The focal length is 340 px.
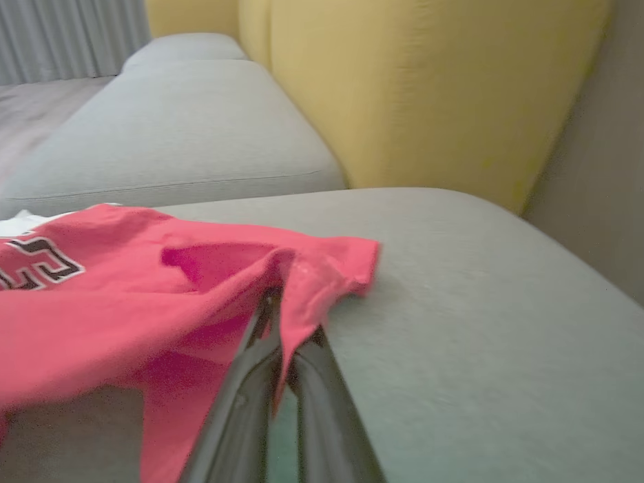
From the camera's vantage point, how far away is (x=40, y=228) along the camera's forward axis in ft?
0.740

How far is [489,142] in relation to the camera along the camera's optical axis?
53.6cm

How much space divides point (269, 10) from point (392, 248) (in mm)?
1376

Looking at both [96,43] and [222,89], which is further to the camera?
[96,43]

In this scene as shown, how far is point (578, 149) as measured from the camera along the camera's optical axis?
1.905ft

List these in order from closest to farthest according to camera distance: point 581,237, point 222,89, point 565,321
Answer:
point 565,321
point 581,237
point 222,89

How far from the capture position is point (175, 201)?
493 millimetres

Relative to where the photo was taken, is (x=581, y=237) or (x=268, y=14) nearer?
(x=581, y=237)

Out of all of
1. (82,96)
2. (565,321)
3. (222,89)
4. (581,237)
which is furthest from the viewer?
(82,96)

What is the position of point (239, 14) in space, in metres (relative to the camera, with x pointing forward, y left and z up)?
(2.197, 0.527, 1.441)

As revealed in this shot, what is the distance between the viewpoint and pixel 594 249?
22.42 inches

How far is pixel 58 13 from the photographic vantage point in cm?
258.2

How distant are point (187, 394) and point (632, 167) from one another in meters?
0.635

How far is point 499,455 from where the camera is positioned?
0.560ft

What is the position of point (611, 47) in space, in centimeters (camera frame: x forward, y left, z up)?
(52.5, -40.5, 27.1)

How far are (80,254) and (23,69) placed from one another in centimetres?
372.6

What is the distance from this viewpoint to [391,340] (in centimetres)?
22.1

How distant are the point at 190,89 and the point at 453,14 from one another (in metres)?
0.622

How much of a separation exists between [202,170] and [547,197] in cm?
58.3

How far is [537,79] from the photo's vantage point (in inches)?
19.67

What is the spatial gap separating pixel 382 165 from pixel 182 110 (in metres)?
0.413

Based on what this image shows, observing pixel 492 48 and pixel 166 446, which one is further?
pixel 492 48

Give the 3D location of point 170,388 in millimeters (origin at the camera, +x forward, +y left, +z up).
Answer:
(155, 75, -72)
